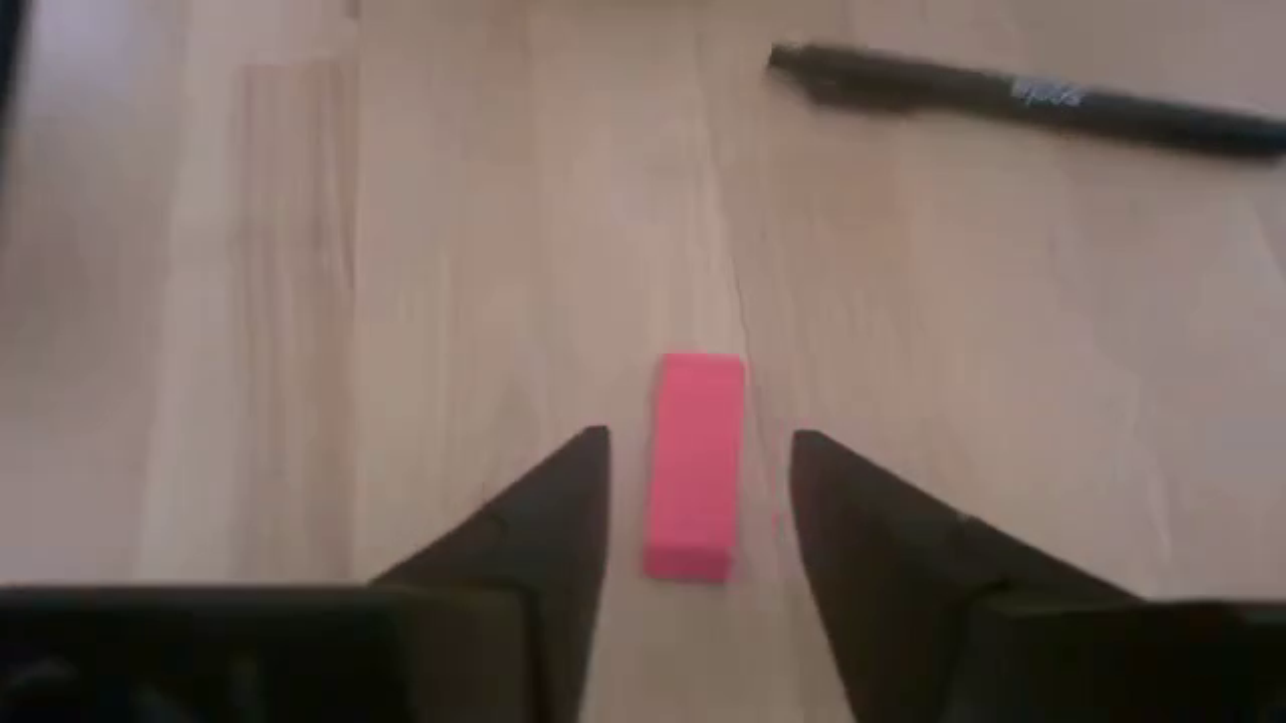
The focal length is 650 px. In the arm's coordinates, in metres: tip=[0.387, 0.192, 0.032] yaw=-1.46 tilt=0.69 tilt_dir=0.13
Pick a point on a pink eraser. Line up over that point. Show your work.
Pink eraser: at (696, 493)
Going straight down, the gripper lands at: (692, 495)
Gap right in the picture ≈ 0.001 m
Gap up in the picture ≈ 0.000 m
Picture right, in the arm's axes = (cos(yaw), sin(yaw)) = (cos(-1.46), sin(-1.46)) = (0.111, -0.994)
Picture up, in the arm's axes = (-sin(yaw), cos(yaw)) = (0.994, 0.111)
Move = gap right * picture right + gap up * picture up = 0.001 * (0.111, -0.994) + 0.000 * (0.994, 0.111) = (0.000, -0.001) m
Target = tip + move = (0.387, 0.192) + (0.000, -0.001) = (0.387, 0.191) m
Distance to move = sqrt(0.000^2 + (-0.001)^2) = 0.001 m
Lined up before the move (within 0.02 m)? 0.001 < 0.02, so yes
